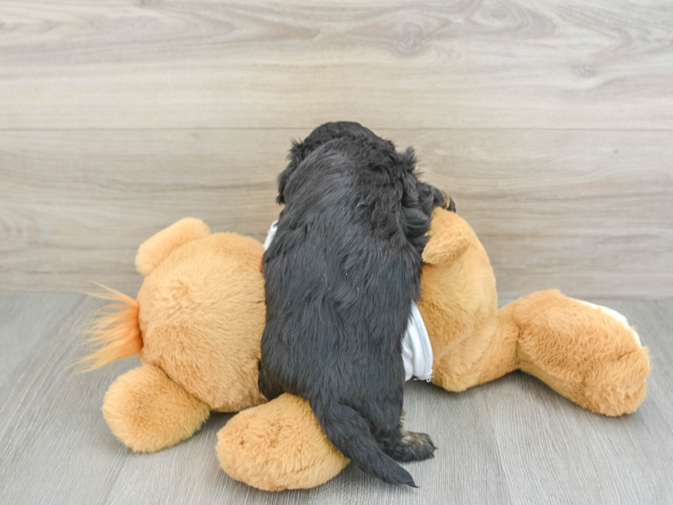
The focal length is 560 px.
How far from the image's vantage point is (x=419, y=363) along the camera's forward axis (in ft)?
2.22

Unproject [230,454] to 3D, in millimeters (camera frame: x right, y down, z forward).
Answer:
(-110, 210, 585)

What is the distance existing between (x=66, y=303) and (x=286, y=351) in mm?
596

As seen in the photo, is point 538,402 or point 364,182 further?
point 538,402

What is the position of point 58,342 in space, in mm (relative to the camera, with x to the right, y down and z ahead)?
(-446, 145, 907)

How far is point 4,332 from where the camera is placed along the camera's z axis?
0.94 m

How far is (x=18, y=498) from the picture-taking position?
628 millimetres

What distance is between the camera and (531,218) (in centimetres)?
93

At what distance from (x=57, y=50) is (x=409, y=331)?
694mm

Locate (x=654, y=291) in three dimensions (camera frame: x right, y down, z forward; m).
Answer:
(0.57, 0.07, 0.99)

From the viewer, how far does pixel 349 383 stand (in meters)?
0.59

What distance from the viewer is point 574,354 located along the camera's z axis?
718 millimetres

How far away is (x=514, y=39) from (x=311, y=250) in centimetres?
48

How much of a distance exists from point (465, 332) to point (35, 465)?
541 millimetres

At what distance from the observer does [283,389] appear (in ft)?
2.06

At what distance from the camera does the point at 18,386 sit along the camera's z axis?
81 centimetres

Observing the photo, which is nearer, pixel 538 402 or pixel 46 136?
pixel 538 402

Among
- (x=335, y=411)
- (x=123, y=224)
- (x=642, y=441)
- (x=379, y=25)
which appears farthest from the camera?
(x=123, y=224)

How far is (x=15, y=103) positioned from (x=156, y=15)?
0.28m

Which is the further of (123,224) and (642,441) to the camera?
(123,224)

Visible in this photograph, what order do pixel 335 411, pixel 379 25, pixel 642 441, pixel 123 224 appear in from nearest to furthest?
pixel 335 411 < pixel 642 441 < pixel 379 25 < pixel 123 224

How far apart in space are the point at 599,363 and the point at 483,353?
5.6 inches

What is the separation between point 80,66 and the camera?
88cm
